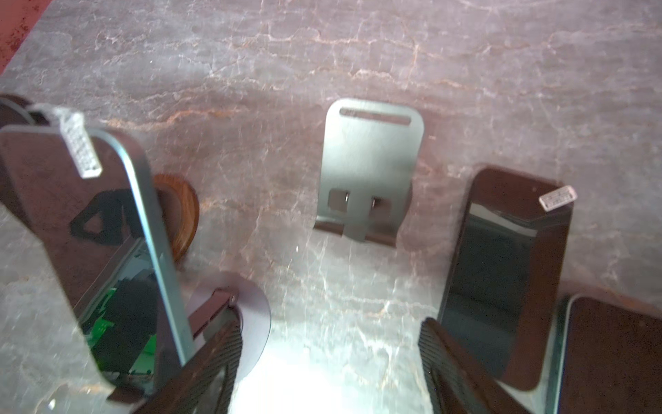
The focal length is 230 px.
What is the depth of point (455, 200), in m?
0.205
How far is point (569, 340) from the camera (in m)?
0.164
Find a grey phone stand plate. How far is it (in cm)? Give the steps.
Position in the image: (373, 132)
Edges: (322, 164), (411, 178)
Apparent size = √((411 - 322)² + (178 - 164)²) = 90 px
True size ≈ 5.8 cm
Distance from the camera = focal length × true size / apparent size = 230 × 5.8 / 90 = 14.8 cm
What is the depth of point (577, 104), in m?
0.209
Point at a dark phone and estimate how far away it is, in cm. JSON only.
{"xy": [500, 295], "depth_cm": 17.7}
